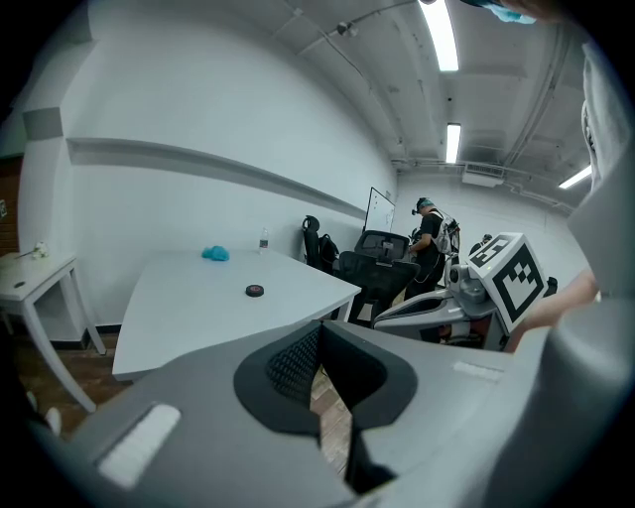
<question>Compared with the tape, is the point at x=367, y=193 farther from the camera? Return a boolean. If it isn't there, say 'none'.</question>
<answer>true</answer>
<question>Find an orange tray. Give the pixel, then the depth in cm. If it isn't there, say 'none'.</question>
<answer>none</answer>
